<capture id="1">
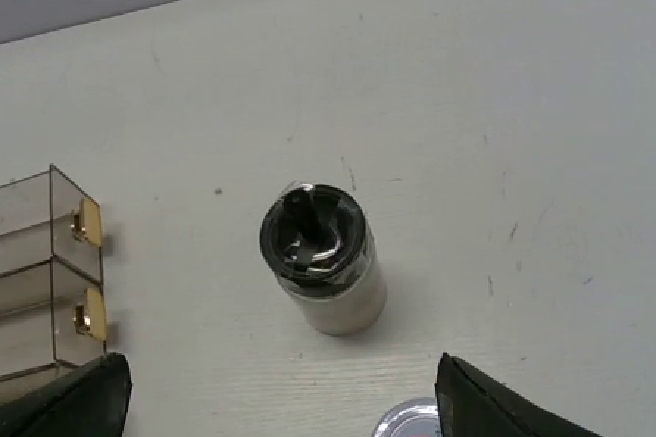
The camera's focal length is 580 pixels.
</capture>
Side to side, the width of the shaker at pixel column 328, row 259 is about 2.3 inches.
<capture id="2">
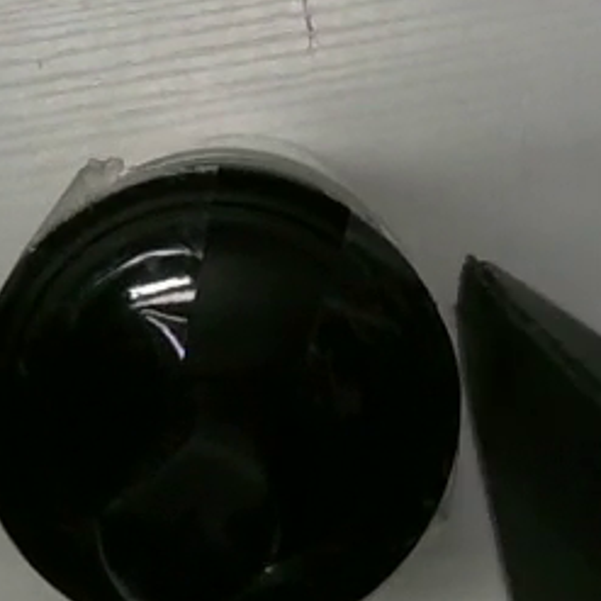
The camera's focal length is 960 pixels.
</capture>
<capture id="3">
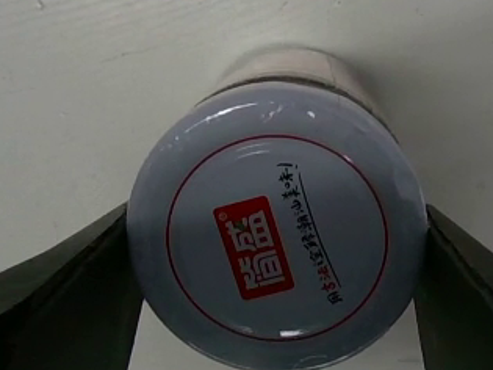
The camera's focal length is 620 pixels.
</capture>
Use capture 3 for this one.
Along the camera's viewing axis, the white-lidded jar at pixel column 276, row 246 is 4.7 inches out.
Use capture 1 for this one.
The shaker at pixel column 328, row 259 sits 12.4 inches from the camera.
